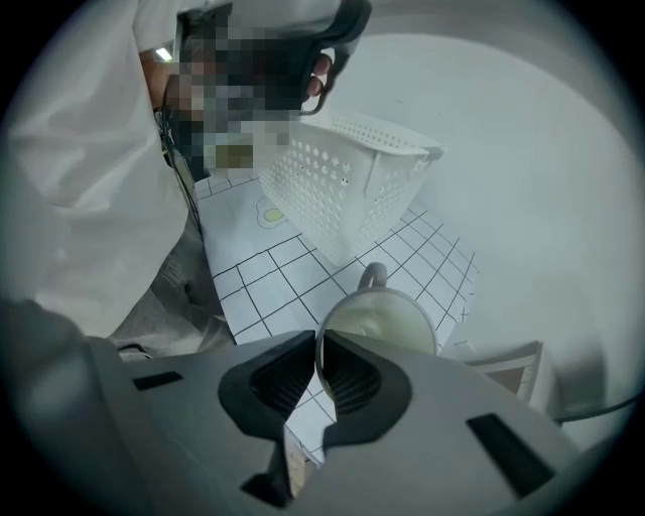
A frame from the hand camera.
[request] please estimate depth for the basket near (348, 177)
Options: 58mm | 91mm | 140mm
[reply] 140mm
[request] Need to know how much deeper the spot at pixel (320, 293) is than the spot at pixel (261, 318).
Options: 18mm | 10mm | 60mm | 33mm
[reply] 33mm
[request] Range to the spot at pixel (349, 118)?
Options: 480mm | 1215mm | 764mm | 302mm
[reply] 302mm
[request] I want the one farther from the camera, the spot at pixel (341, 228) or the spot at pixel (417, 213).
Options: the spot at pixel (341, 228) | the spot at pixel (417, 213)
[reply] the spot at pixel (417, 213)
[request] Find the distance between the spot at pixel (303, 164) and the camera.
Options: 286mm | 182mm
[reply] 182mm
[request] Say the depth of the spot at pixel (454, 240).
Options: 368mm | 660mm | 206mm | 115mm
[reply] 368mm
